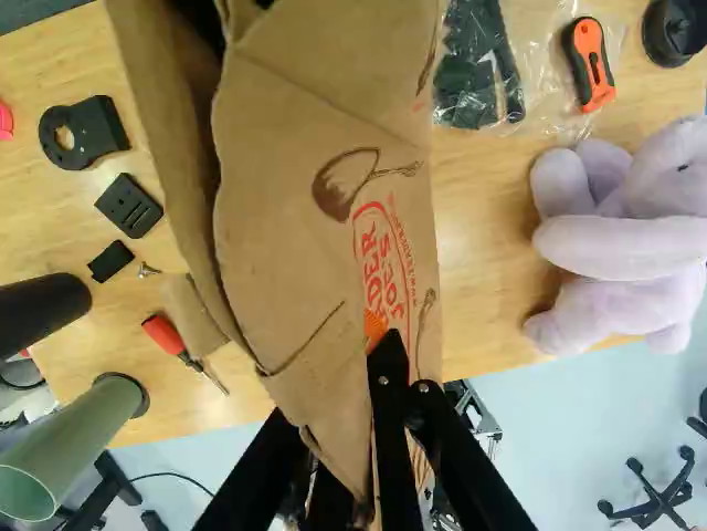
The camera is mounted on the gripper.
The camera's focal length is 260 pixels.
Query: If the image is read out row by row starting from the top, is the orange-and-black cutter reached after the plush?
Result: no
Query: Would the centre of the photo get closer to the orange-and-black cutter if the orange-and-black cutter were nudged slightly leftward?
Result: yes
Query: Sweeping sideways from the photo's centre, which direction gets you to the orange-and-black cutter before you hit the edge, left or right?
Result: right
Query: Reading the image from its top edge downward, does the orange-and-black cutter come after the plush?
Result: no
